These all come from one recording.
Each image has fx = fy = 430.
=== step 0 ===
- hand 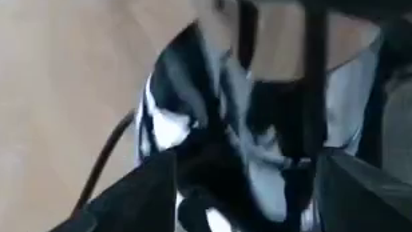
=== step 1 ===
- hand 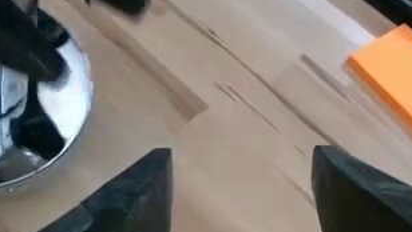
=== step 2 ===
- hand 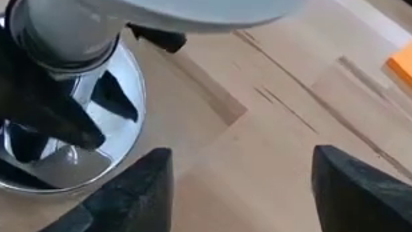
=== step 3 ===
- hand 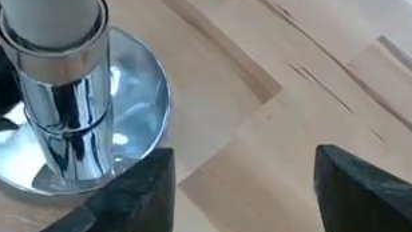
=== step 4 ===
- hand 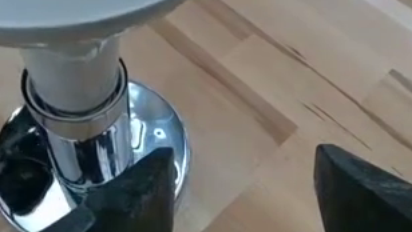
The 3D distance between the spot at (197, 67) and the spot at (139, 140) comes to 3 inches.
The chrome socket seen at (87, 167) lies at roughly 7 inches from the camera.
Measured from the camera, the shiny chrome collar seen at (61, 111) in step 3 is 7 inches away.
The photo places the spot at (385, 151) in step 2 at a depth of 11 inches.
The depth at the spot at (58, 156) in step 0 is 10 inches.
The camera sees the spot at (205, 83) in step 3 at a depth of 10 inches.
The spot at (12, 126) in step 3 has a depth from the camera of 8 inches.
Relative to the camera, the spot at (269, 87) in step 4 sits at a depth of 11 inches.
